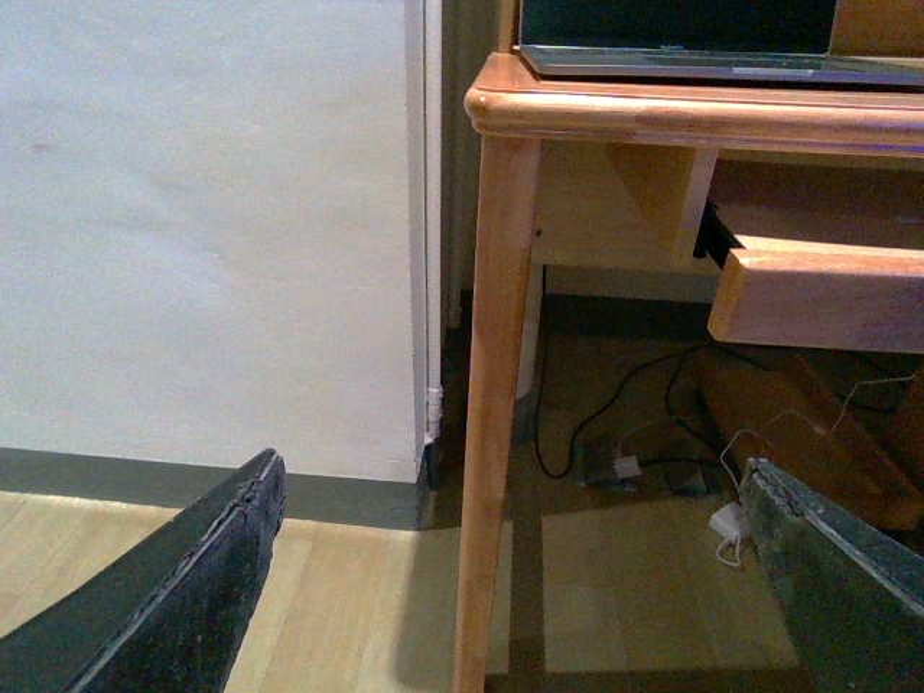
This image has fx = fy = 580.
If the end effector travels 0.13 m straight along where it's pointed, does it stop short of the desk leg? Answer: Yes
